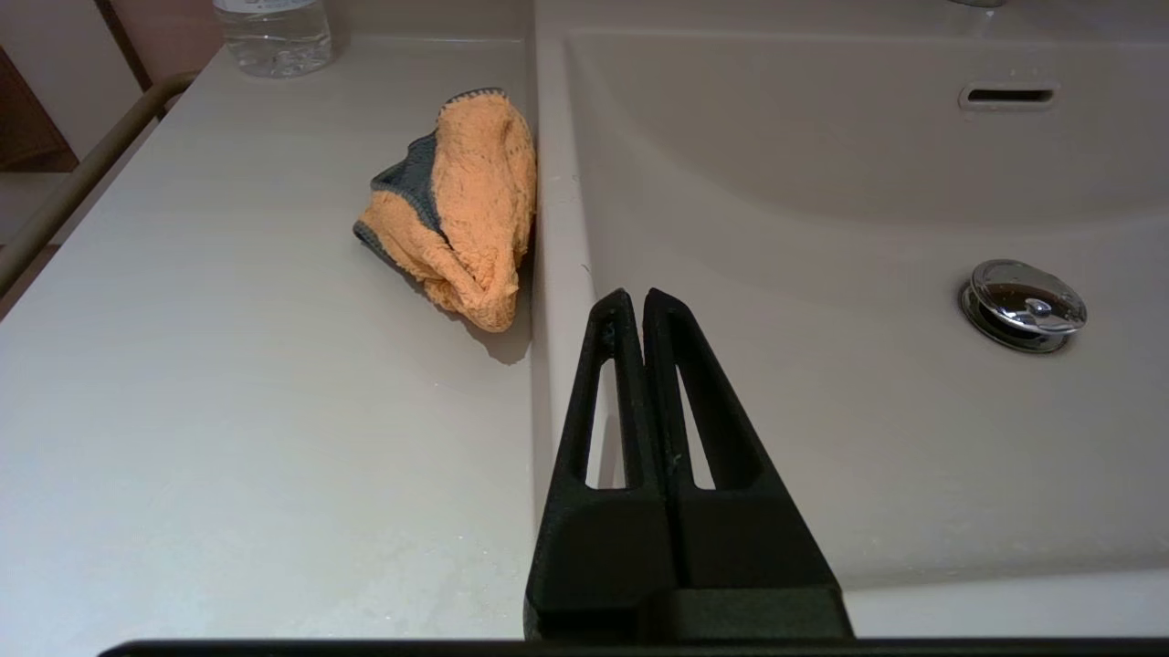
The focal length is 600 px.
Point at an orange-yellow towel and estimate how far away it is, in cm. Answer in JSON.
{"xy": [456, 205], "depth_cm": 22.1}
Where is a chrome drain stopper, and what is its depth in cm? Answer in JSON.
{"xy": [1023, 303], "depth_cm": 30.9}
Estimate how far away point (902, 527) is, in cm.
23.0
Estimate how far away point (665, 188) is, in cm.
35.6
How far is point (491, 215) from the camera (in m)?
0.219
